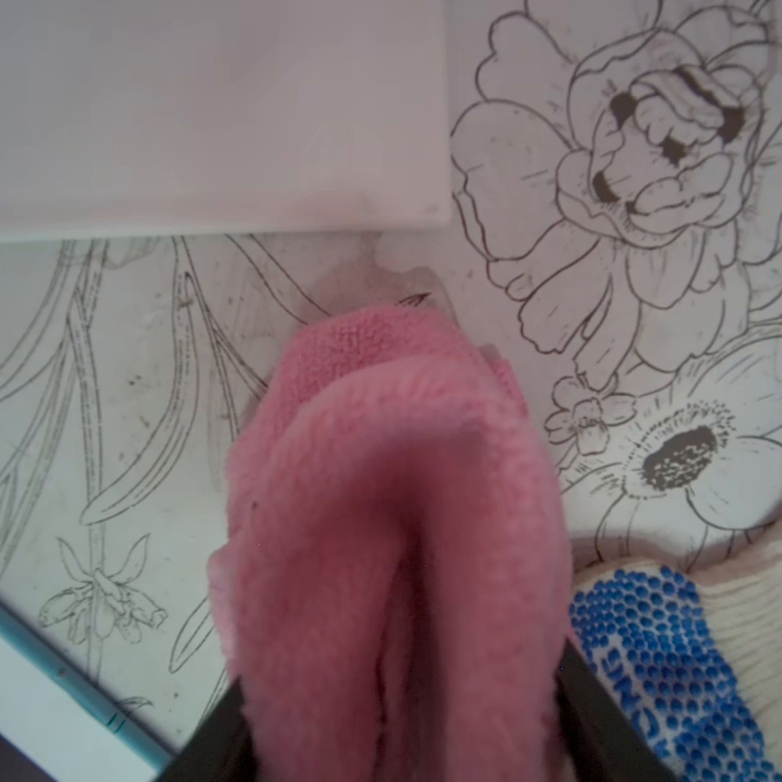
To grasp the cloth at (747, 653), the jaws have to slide right.
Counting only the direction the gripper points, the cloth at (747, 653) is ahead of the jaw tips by 22 mm.
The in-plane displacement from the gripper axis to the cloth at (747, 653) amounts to 99 mm right and 38 mm down.
